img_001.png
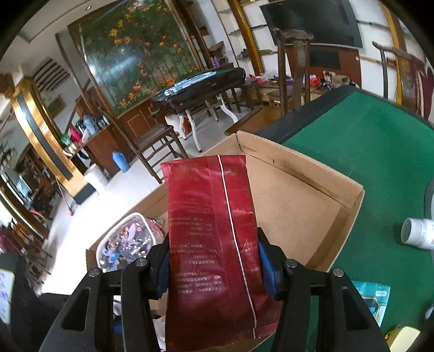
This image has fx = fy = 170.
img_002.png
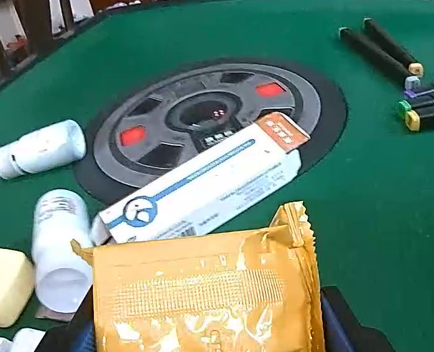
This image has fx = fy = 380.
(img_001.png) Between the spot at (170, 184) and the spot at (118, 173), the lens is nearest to the spot at (170, 184).
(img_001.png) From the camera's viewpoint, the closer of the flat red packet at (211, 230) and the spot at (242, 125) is the flat red packet at (211, 230).
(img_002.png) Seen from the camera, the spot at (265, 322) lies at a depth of 0.10 meters.
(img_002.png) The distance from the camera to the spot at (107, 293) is 0.10 meters.
